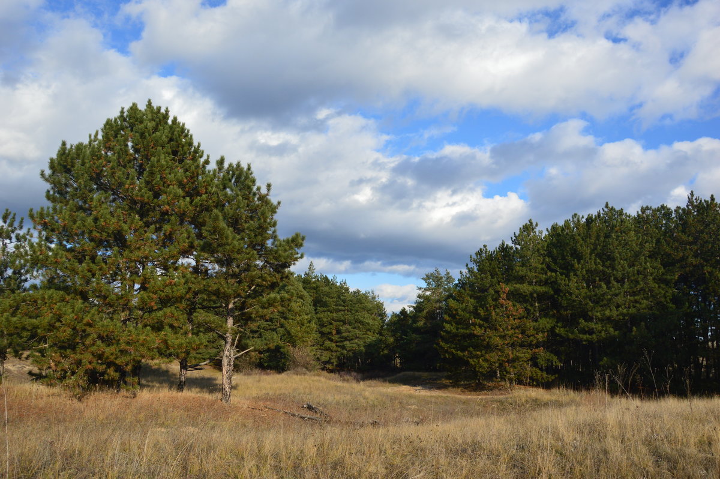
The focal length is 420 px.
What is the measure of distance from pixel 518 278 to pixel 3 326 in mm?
30467

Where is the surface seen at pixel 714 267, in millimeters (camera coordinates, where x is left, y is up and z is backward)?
(-20768, -1633, -24312)

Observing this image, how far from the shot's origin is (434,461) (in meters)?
4.89

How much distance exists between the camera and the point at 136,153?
1650cm

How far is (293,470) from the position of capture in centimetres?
476

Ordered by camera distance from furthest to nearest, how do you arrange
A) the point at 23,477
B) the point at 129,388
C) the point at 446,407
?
1. the point at 446,407
2. the point at 129,388
3. the point at 23,477

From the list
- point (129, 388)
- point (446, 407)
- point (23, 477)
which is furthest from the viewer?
point (446, 407)

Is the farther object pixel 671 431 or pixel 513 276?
pixel 513 276

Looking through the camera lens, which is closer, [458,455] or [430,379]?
[458,455]

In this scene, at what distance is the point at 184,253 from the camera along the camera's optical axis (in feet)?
53.5

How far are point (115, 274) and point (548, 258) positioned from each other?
2934 cm

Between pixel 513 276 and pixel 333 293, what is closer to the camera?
pixel 513 276

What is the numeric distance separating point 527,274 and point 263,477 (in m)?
30.0

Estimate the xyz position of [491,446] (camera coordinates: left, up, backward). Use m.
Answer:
(-1.78, -2.80, -5.64)

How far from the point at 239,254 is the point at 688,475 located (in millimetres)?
14864

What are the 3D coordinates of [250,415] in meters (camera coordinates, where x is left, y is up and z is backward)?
(3.80, -6.09, -14.42)

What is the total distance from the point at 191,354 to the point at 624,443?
13587mm

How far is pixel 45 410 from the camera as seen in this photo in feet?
35.7

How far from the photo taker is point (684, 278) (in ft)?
90.4

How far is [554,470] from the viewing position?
14.8 feet

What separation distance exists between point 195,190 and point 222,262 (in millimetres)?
3220

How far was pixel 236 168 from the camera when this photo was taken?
18406mm

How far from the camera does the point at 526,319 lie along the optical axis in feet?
98.4
